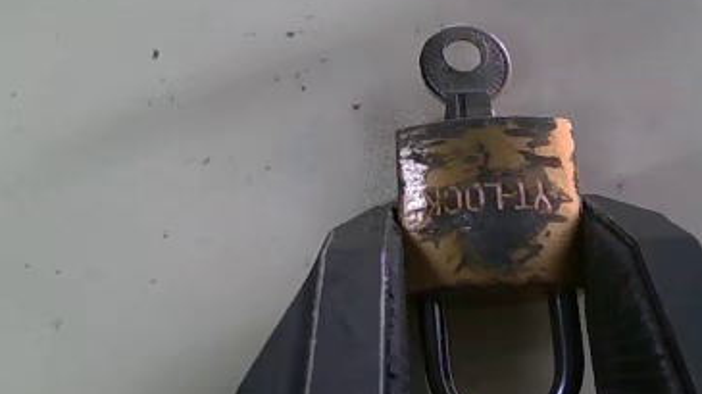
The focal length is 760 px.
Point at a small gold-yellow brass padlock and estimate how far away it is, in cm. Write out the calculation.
Location: (491, 202)
Edges: (401, 207), (579, 199)
Size in the image = sqrt((579 - 401)**2 + (207 - 199)**2) = 178 px
Real size ~ 2.2 cm
Distance = focal length * real size / size in the image = 760 * 2.2 / 178 = 9.4 cm
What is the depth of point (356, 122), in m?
0.114
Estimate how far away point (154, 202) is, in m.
0.110
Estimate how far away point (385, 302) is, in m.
0.074
